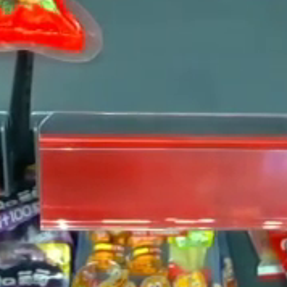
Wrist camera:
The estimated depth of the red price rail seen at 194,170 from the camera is 0.222 meters.
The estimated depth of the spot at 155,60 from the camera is 0.247 meters.
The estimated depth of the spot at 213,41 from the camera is 0.259 meters.
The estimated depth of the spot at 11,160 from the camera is 0.216 meters.
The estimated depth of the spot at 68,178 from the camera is 0.218 meters.
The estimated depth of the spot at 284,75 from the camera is 0.248 meters.
